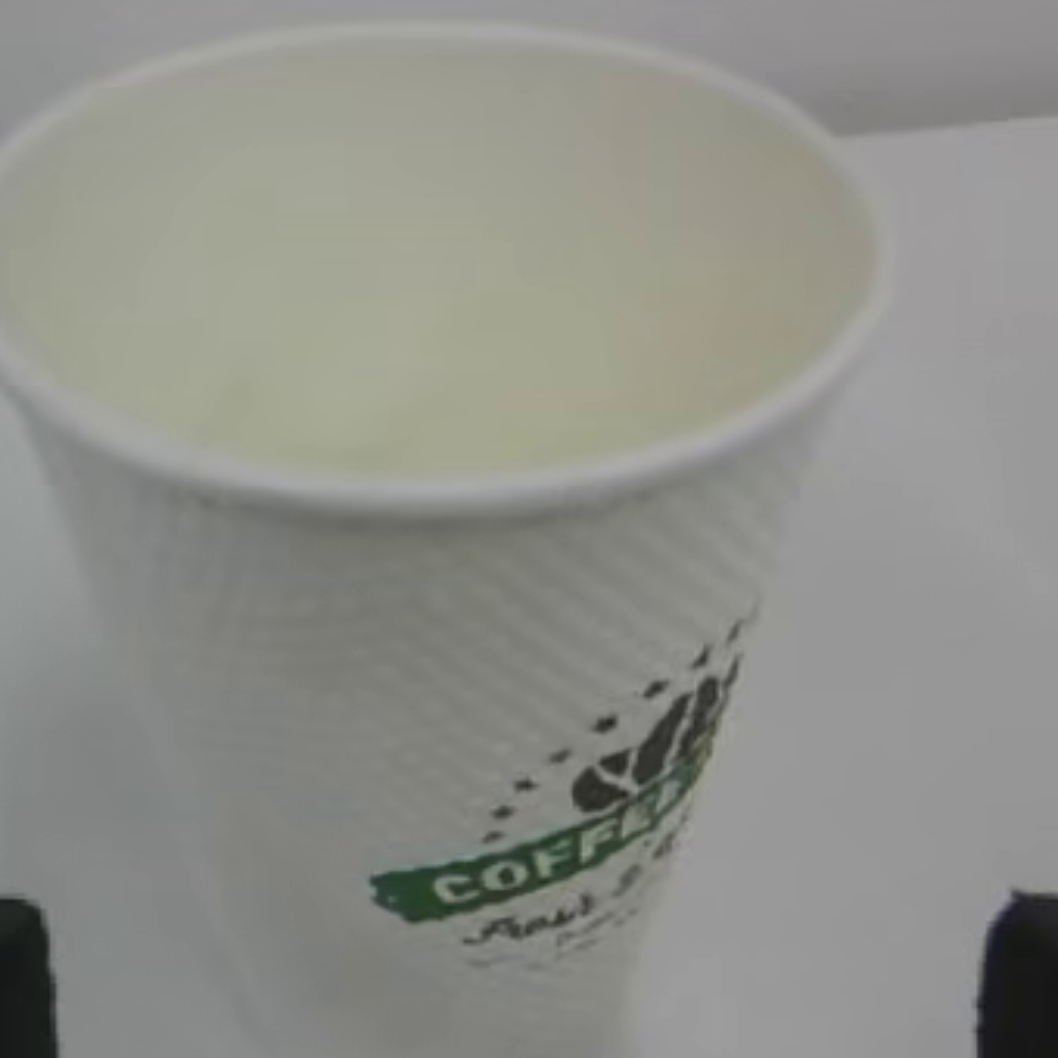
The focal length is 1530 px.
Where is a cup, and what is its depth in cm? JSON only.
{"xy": [430, 533], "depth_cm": 11.2}
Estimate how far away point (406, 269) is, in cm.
18.6
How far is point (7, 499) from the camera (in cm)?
29.3
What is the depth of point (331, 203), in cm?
17.9
